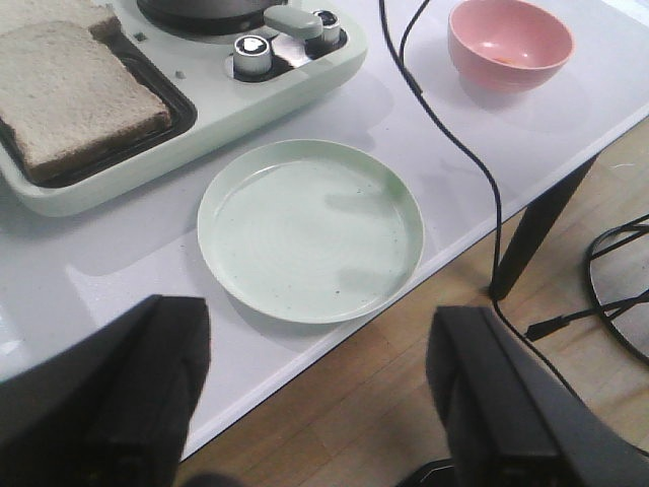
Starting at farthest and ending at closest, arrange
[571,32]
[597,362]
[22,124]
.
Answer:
[597,362] → [571,32] → [22,124]

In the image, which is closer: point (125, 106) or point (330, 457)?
point (125, 106)

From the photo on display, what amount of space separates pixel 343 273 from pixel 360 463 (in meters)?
0.80

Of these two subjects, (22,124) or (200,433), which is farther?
(22,124)

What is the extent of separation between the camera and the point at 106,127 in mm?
373

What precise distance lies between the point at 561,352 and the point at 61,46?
1298mm

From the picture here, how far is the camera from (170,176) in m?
0.45

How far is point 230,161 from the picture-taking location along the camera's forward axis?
46.3 centimetres

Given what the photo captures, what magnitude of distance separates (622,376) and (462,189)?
1.09m

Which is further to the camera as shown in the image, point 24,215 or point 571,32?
point 571,32

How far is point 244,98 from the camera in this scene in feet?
1.41

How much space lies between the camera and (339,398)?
1.12 metres

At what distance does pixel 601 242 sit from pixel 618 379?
1.409 feet

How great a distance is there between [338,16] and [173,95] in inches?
7.87

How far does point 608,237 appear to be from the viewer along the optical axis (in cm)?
152.4

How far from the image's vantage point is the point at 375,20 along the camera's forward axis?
63.0 cm

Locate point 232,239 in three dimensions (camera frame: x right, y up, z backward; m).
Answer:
(-0.076, -0.015, -0.405)

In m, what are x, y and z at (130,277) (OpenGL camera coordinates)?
(-0.151, -0.044, -0.386)

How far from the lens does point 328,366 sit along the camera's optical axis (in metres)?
1.17

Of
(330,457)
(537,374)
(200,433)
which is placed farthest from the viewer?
(330,457)

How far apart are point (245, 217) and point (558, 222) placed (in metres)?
1.38

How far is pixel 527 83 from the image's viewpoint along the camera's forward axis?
51.5cm

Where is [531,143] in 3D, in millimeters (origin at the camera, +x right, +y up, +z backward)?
(213, 80, -517)
